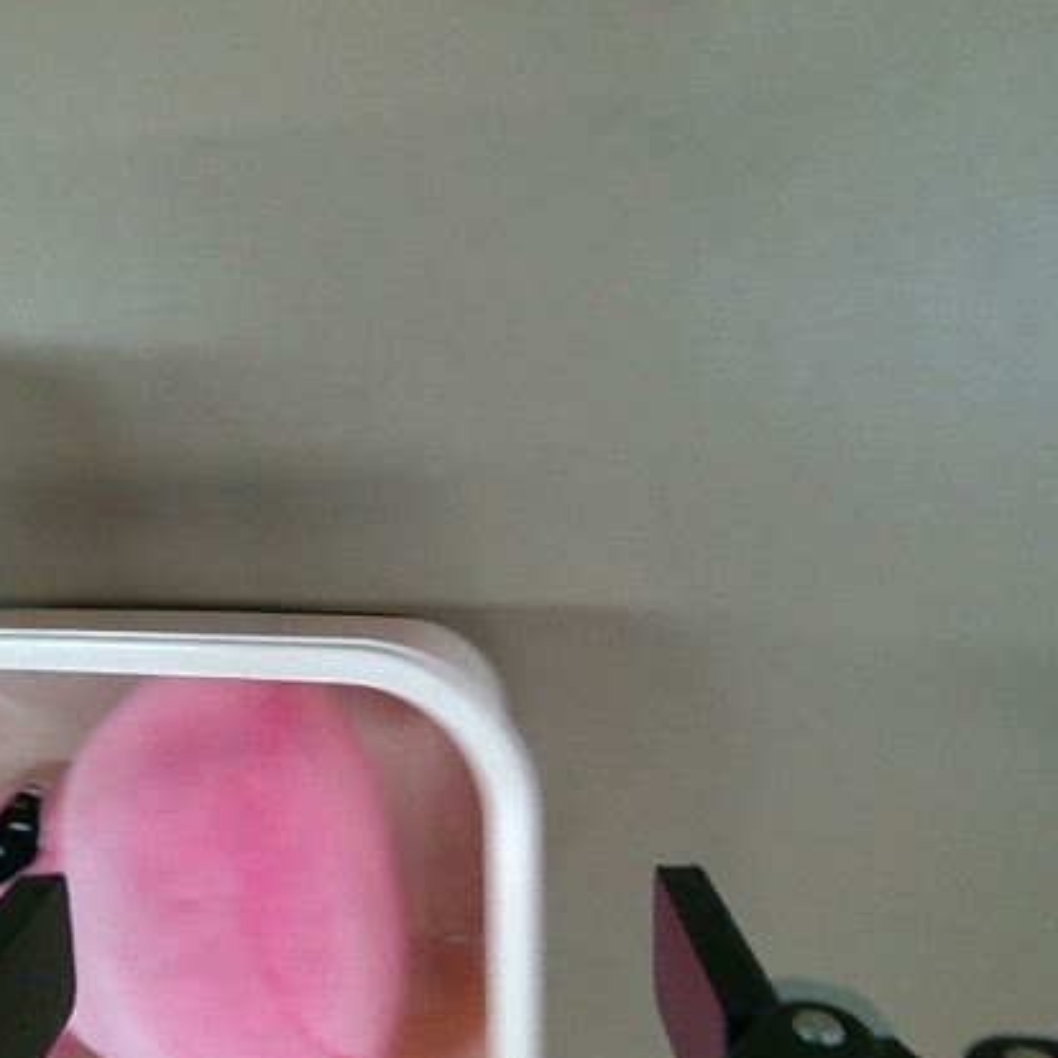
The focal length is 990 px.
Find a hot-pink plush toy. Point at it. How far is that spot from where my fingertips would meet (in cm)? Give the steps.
Where the fingertips would meet: pixel (365, 888), depth ≈ 16.4 cm
Hot-pink plush toy: pixel (215, 829), depth ≈ 35.9 cm
Forward = object depth - fingertip depth = 35.9 - 16.4 = 19.5 cm
Right of the fingertips ≈ -6.7 cm
Down from the fingertips ≈ 5.0 cm
Total distance = sqrt(forward^2 + right^2 + down^2) = sqrt(19.5^2 + (-6.7)^2 + 5.0^2) = 21.2 cm
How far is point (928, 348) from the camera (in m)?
0.412
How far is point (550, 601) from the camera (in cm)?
45.7
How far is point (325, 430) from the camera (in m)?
0.464
